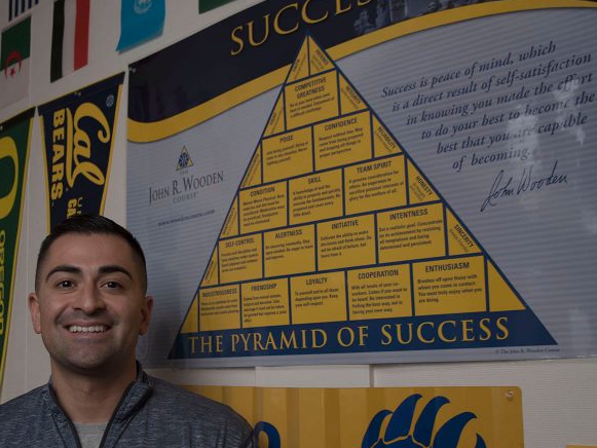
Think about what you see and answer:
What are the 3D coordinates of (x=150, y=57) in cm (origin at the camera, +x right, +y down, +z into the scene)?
(-40, -45, 208)

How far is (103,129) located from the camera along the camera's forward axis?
7.24ft

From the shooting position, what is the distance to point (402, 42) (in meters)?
1.54

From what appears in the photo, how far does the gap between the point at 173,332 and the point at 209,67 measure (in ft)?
2.17

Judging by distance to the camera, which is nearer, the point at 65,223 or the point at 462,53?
the point at 462,53

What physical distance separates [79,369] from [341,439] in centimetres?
55

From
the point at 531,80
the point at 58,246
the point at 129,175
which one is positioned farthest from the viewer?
the point at 129,175

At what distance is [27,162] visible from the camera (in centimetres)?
252

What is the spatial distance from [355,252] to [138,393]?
0.52m

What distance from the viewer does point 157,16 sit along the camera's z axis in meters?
2.09

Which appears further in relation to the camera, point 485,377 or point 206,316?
point 206,316

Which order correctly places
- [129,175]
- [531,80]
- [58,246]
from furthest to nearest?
[129,175]
[58,246]
[531,80]

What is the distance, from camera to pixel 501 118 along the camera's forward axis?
1.38m

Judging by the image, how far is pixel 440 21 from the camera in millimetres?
1487

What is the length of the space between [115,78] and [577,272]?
1425mm

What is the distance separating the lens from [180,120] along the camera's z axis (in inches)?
77.3

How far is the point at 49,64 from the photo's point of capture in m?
2.49

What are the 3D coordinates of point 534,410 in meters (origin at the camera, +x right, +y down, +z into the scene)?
(0.39, 0.31, 1.29)

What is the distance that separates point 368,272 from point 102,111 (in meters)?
1.08

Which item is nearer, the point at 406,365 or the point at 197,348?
the point at 406,365

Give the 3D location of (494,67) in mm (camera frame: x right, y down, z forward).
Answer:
(345, -275, 1404)

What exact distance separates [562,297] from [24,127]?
1.91m

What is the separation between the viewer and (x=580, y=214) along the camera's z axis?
1274 millimetres
